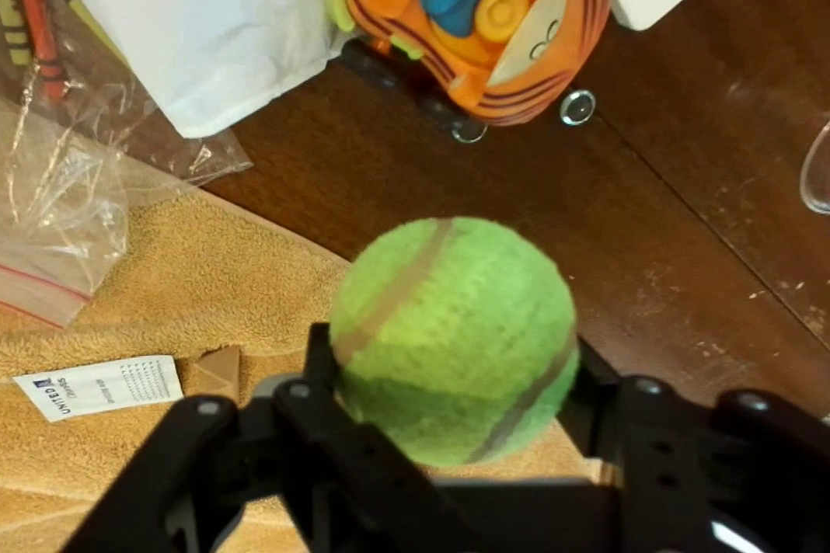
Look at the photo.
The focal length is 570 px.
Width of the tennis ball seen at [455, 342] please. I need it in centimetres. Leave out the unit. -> 5.7
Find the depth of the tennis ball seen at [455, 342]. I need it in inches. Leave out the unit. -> 4.8
